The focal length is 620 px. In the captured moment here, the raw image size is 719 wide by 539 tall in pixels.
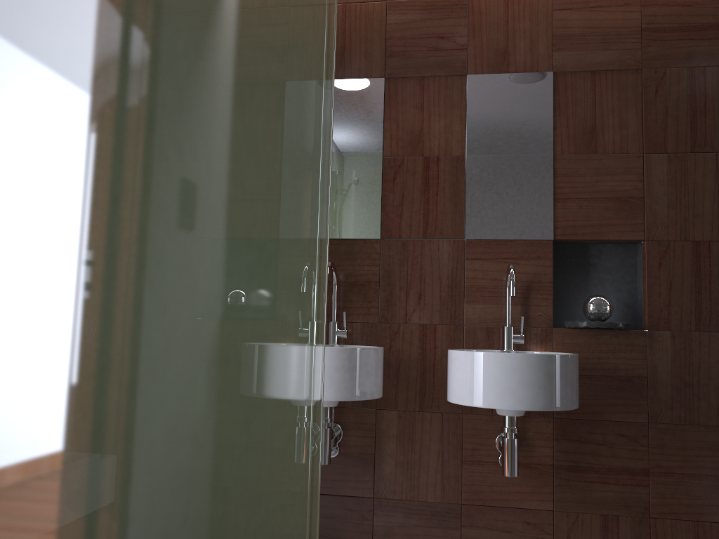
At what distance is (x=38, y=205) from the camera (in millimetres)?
269

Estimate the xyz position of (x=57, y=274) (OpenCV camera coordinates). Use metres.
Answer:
(-0.14, 0.00, 0.28)

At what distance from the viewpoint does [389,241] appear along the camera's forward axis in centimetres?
236

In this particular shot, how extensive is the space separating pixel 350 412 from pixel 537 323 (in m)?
0.76

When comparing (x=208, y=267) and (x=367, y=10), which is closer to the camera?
(x=208, y=267)

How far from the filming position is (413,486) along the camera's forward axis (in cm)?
225

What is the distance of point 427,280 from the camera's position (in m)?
2.32

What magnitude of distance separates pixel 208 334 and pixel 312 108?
395 mm

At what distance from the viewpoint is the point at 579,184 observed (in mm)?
2272

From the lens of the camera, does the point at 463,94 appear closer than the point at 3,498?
No

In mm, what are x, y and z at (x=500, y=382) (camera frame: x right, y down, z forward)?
(419, 336, 1845)

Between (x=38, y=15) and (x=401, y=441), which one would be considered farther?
(x=401, y=441)

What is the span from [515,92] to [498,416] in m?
1.20

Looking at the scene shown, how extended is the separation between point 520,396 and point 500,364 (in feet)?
0.35

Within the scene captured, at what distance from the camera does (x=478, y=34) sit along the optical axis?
2391 mm

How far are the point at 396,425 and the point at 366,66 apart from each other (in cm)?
139

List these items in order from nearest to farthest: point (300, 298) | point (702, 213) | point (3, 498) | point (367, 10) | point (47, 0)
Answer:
point (3, 498) < point (47, 0) < point (300, 298) < point (702, 213) < point (367, 10)

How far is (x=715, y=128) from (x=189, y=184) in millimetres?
2311

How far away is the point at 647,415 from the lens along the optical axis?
2.15m

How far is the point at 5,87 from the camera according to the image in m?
0.25

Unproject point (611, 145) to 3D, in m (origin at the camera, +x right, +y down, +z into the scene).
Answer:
(0.92, -0.45, 2.27)

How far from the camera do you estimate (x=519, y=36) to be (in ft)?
7.76

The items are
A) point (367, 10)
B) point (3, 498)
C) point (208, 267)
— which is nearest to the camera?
point (3, 498)
